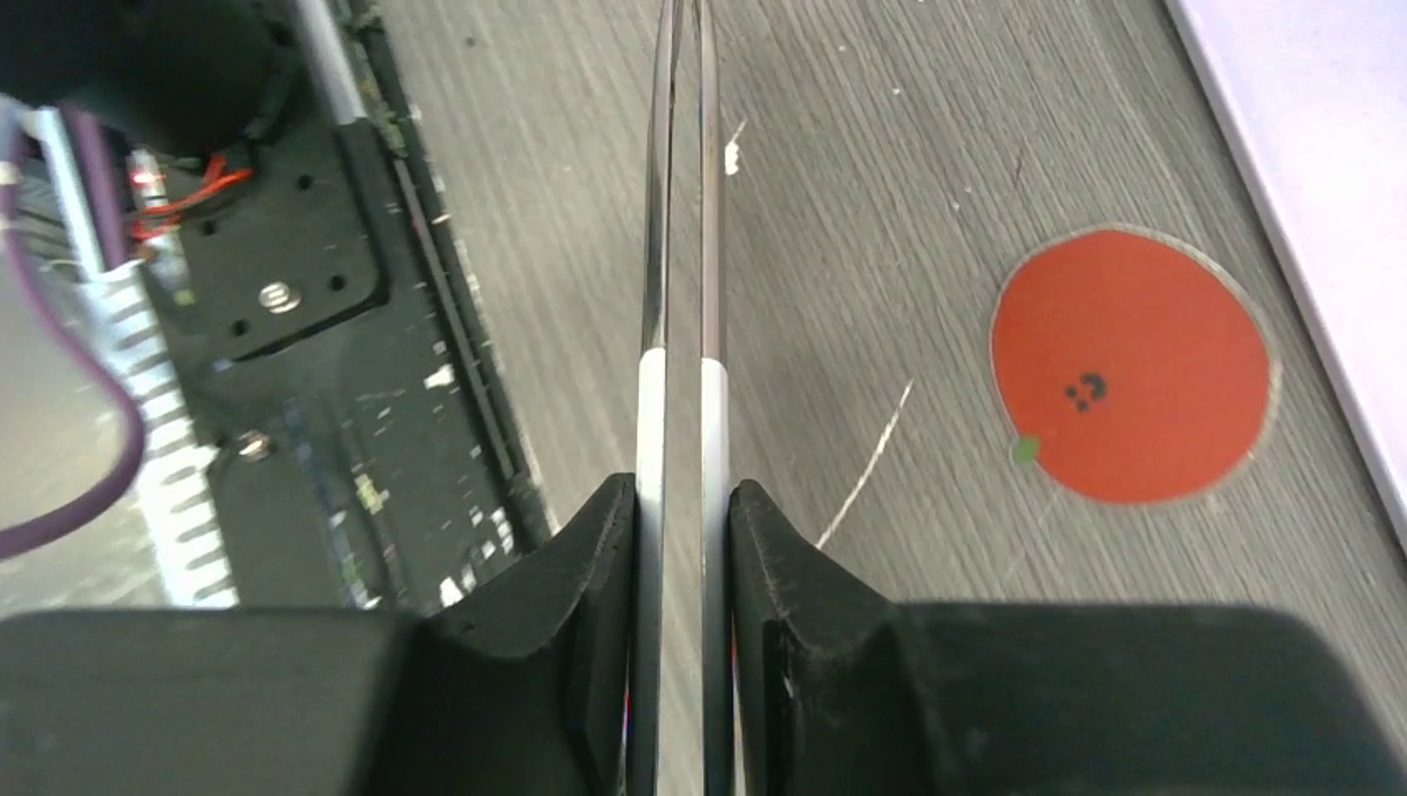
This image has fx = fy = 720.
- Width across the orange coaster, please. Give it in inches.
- 3.1 inches
